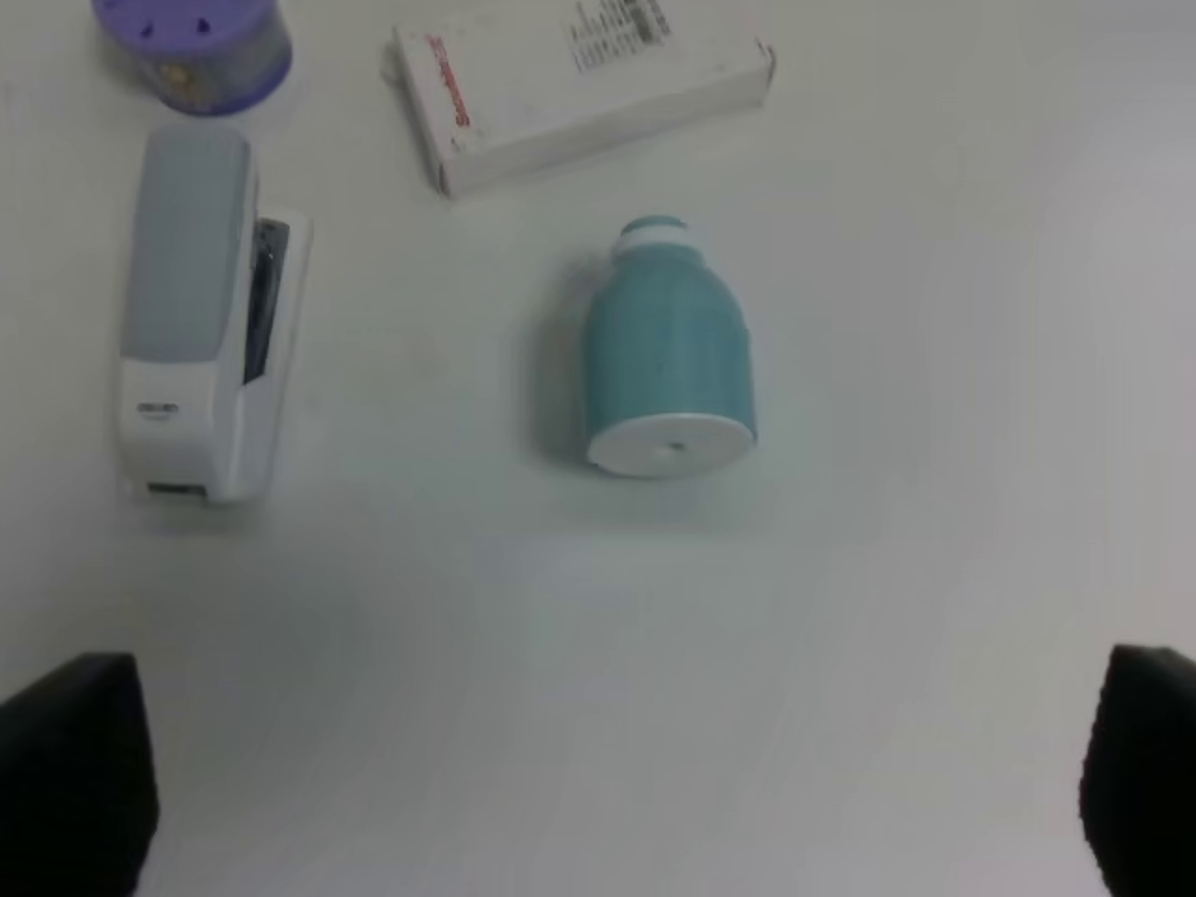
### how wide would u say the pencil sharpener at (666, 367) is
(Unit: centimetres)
About 5.8 cm.

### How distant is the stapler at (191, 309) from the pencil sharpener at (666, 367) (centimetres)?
About 17.1 cm.

